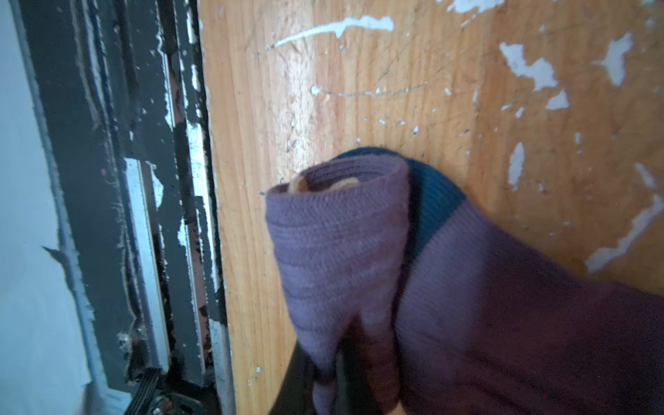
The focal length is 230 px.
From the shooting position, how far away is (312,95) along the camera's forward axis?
103mm

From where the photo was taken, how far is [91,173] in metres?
0.146

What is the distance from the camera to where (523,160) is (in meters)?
0.088

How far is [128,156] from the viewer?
13.9 cm

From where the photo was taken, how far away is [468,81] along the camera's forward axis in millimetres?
88

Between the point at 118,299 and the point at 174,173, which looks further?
the point at 118,299

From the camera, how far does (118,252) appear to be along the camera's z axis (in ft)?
0.503

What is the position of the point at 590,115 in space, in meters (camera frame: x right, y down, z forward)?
(0.093, -0.028, 0.081)

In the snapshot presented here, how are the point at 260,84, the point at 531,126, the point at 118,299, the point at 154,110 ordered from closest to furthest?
the point at 531,126
the point at 260,84
the point at 154,110
the point at 118,299

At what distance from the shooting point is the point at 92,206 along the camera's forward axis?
15.1 cm

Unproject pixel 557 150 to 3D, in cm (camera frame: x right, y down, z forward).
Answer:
(8.5, -1.7, 8.5)

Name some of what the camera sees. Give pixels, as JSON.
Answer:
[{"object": "purple sock", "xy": [341, 244]}]

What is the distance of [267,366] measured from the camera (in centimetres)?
14.0

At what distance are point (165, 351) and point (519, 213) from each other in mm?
226

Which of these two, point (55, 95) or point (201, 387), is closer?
point (55, 95)

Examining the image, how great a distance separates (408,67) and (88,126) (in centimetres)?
18.2

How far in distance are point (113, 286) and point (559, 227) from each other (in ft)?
0.827

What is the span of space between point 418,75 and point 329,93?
36 millimetres
